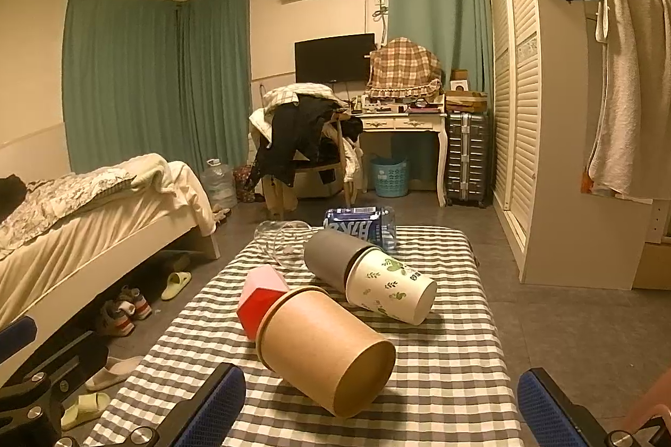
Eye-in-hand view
To touch the white leaf-print cup at <391, 291>, would the camera have to travel farther than the brown paper cup at <324, 349> is from it?
yes

To make 'the white leaf-print cup at <391, 291> is ___ the camera than the brown paper cup at <324, 349>' true, which would you put in the blank, closer to or farther from?
farther from

Sweeping your eyes right to left across the picture, which one do you see second, the pink faceted cup at <257, 299> or the white leaf-print cup at <391, 291>?
the pink faceted cup

